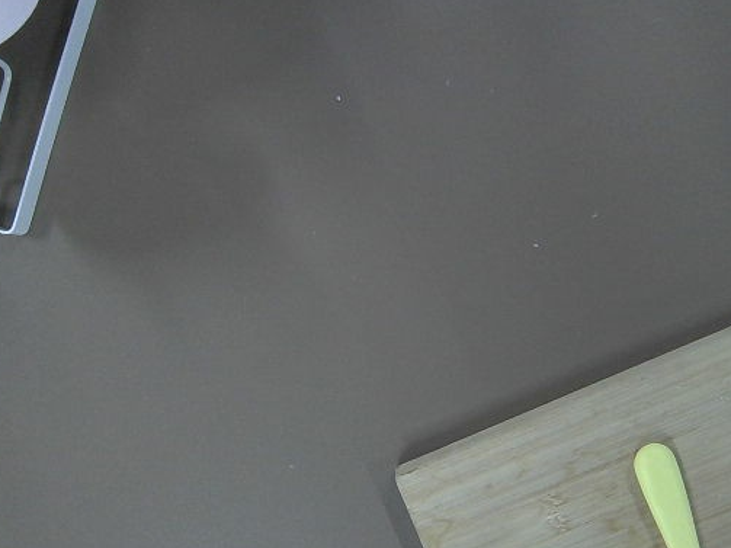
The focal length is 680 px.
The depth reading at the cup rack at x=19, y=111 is thirty-seven centimetres.
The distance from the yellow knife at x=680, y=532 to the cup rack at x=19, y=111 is forty-one centimetres.
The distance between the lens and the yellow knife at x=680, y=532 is thirty-four centimetres.
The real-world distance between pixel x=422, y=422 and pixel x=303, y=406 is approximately seven centimetres.
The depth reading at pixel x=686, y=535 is thirty-four centimetres.
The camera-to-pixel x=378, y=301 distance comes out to thirty-seven centimetres.
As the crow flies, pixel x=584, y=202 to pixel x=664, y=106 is seven centimetres.
